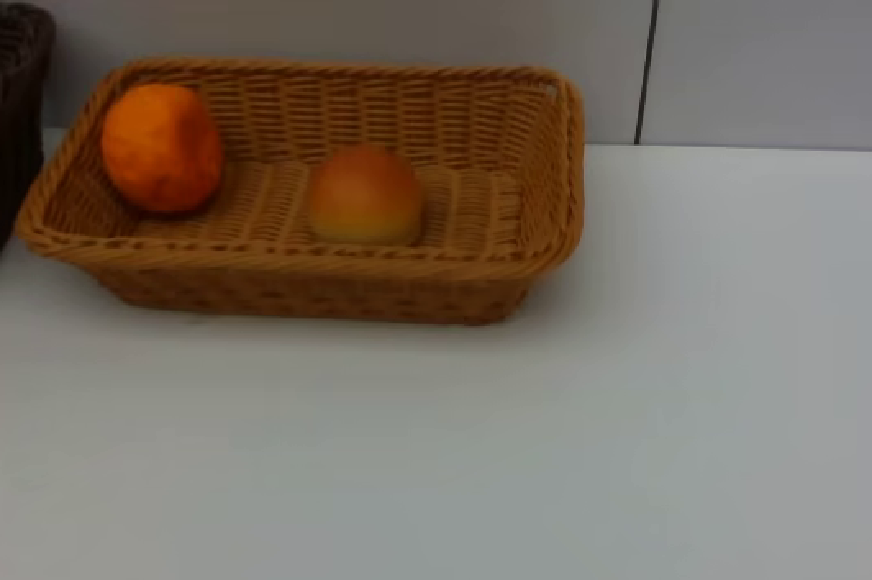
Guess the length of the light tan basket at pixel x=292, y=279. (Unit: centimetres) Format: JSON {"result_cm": 29.4}
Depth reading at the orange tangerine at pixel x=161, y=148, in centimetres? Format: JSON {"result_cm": 56.4}
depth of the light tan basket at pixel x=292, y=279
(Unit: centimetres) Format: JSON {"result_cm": 50.6}
